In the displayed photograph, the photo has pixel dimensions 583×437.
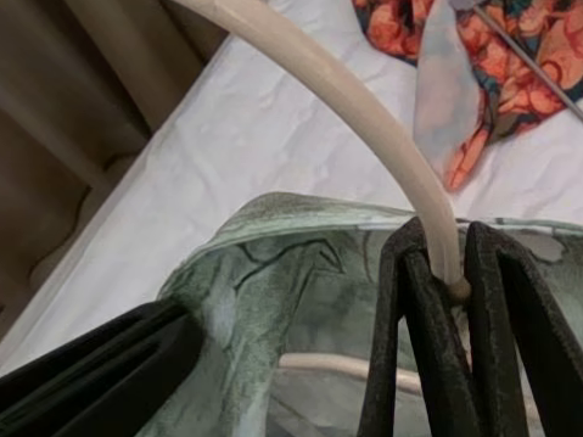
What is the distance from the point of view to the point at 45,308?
3.320 ft

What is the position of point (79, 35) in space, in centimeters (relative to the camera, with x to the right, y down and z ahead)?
(-46.3, -40.3, 186.1)

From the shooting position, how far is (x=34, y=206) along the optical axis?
77.71 inches

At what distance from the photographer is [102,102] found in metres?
1.957

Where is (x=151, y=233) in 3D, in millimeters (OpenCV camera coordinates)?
(-171, 20, 1012)

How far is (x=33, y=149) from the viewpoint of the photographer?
191.8 cm

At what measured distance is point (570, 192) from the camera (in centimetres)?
82.4

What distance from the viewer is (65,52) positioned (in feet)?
6.080

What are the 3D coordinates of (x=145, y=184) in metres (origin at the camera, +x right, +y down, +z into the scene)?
(-0.185, -0.042, 1.059)

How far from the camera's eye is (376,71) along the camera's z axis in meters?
1.008

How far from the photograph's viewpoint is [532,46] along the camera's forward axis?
0.913 metres

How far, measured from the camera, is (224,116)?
42.18 inches
